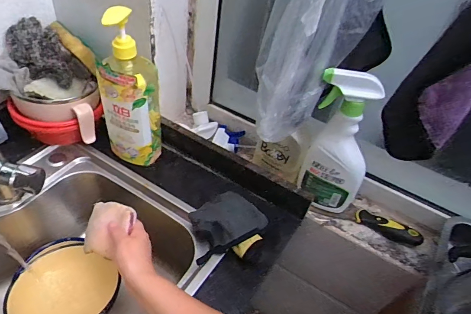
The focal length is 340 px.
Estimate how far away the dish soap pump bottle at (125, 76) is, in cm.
57.2
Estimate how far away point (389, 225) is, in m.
0.579
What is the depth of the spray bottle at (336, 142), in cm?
53.9
